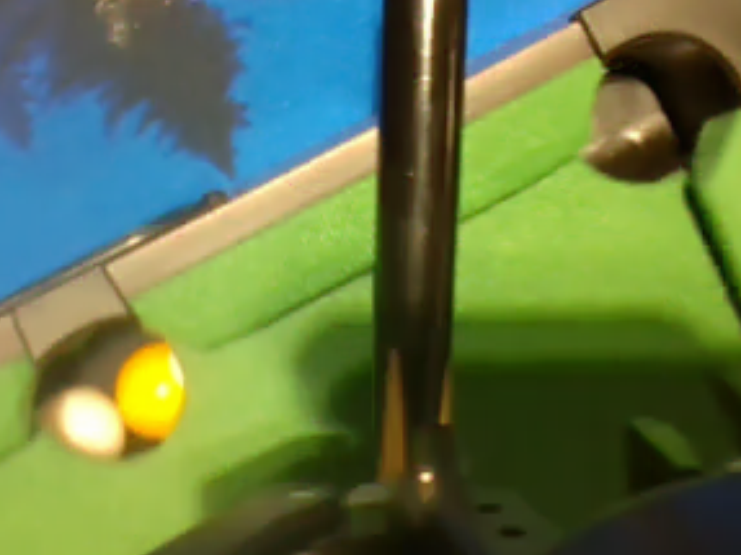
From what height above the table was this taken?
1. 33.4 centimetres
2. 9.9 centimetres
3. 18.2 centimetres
1.
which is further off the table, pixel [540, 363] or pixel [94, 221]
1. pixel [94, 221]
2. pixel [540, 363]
2.
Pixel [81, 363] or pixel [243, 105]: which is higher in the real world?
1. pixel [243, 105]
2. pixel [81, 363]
2.
